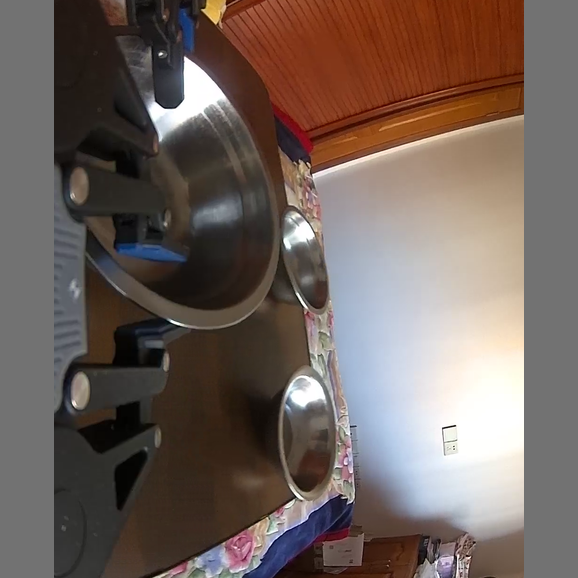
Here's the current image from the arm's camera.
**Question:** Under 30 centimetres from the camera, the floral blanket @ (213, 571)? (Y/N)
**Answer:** N.

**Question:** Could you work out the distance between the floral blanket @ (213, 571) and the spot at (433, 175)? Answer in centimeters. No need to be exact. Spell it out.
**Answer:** Two hundred thirty-five centimetres.

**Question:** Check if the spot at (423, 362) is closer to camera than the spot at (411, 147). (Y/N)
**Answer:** Y.

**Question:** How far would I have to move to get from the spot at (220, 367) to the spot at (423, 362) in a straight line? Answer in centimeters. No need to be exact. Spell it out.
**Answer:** One hundred eighty-five centimetres.

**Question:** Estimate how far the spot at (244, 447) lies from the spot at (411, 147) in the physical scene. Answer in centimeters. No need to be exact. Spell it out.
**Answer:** Two hundred forty-three centimetres.

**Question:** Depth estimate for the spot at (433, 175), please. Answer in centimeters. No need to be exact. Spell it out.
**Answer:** Two hundred eleven centimetres.

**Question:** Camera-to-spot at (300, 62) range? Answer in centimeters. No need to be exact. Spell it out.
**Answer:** One hundred two centimetres.

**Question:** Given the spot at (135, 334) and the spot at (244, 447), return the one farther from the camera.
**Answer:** The spot at (244, 447).

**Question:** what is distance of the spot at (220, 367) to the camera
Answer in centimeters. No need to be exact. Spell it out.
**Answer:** Twenty-seven centimetres.

